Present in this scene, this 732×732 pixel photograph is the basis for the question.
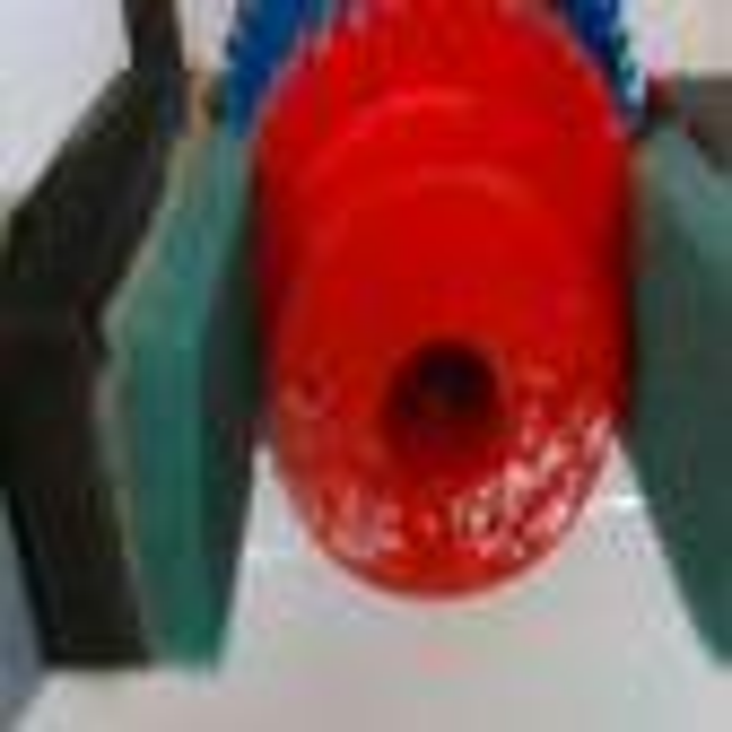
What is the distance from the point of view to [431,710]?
0.38 meters

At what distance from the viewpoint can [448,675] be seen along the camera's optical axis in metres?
0.38

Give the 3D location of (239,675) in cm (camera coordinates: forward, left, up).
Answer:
(37.7, 8.0, -19.1)

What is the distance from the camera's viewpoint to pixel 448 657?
1.221 ft

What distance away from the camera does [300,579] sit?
1.198 ft

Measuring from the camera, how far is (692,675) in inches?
14.61

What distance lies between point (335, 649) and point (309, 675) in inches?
1.02

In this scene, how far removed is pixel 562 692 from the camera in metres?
0.38

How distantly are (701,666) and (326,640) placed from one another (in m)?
0.24

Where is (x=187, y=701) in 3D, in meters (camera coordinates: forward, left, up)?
(0.381, 0.117, -0.214)

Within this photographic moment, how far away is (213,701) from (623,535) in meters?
0.27

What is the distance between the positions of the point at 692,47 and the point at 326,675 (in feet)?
1.32

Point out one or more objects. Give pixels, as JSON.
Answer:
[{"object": "red gear", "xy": [413, 370]}]

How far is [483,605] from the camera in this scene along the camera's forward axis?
36.8 cm

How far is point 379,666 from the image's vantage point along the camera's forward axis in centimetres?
37.4
